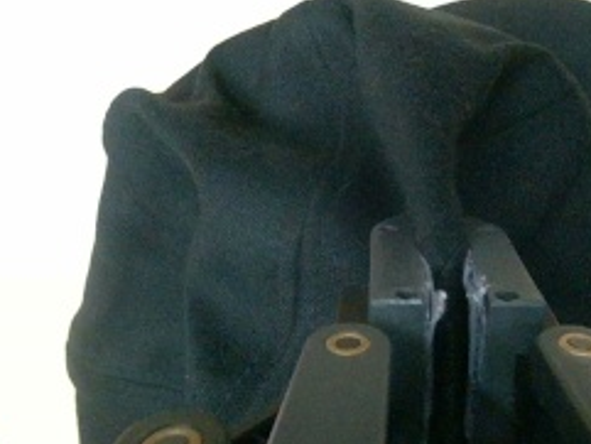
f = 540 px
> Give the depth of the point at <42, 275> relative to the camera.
Its depth is about 0.253 meters.
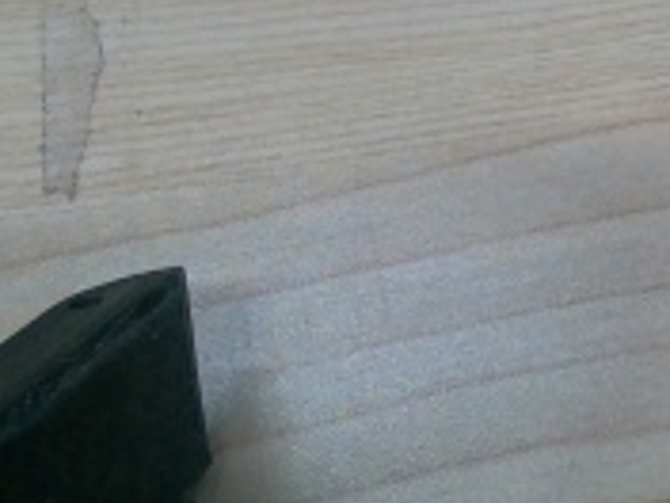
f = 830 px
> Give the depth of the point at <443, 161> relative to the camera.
Its depth is about 0.125 meters.
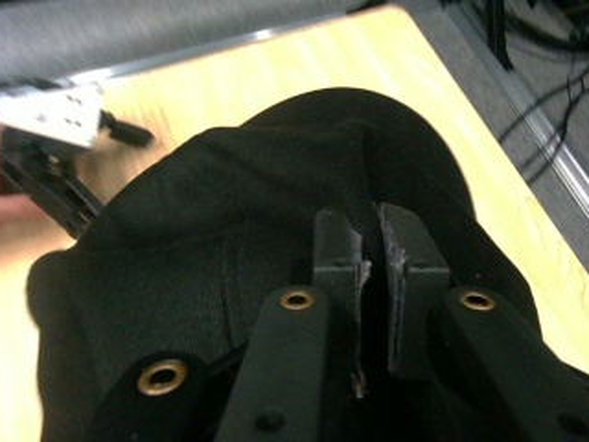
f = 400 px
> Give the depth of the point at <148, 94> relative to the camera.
Its depth is about 0.482 meters.
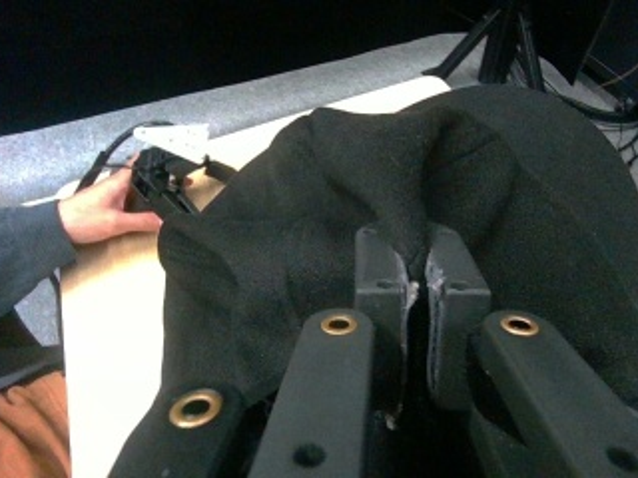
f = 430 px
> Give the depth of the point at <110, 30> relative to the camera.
Its depth is about 1.336 meters.
